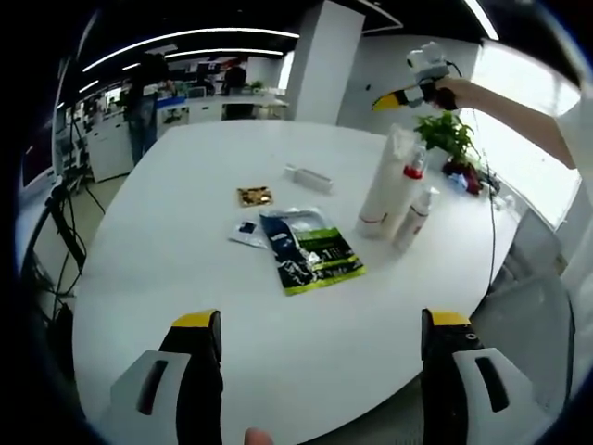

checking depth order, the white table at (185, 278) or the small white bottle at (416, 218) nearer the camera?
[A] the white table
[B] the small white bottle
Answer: [A] the white table
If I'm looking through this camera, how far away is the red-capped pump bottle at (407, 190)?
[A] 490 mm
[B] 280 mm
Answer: [B] 280 mm
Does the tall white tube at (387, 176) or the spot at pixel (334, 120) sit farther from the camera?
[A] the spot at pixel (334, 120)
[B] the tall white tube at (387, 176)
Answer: [A] the spot at pixel (334, 120)
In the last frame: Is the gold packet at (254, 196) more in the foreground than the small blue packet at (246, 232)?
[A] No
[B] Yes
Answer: [A] No
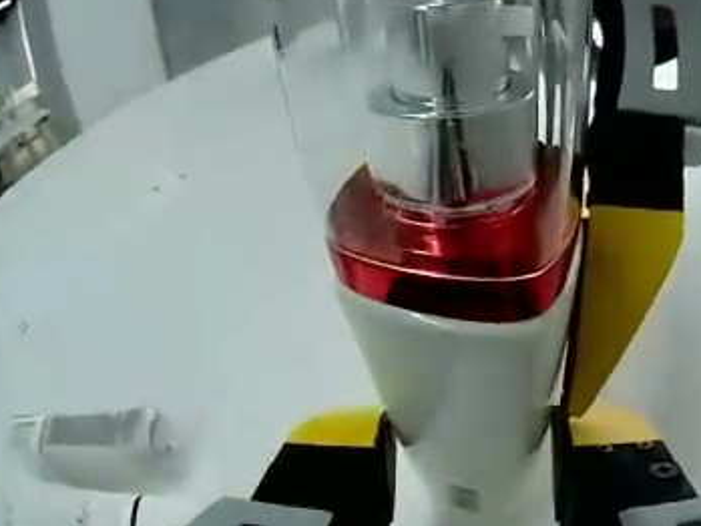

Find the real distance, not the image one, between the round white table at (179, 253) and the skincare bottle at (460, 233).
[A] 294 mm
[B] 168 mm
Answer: [A] 294 mm
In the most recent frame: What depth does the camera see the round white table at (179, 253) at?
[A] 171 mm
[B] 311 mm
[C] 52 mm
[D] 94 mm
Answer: [B] 311 mm
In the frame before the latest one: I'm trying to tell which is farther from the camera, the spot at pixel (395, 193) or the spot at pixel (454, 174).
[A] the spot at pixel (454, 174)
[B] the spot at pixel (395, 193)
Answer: [A] the spot at pixel (454, 174)
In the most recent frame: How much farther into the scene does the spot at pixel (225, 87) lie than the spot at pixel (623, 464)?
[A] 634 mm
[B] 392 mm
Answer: [A] 634 mm
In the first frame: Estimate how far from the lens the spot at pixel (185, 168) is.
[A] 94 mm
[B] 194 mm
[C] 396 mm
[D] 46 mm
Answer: [C] 396 mm
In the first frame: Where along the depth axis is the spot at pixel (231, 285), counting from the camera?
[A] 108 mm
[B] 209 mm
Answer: [B] 209 mm
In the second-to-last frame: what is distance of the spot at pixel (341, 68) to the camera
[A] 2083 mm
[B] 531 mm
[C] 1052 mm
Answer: [A] 2083 mm
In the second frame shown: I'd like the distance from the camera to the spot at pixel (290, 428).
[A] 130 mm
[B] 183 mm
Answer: [B] 183 mm
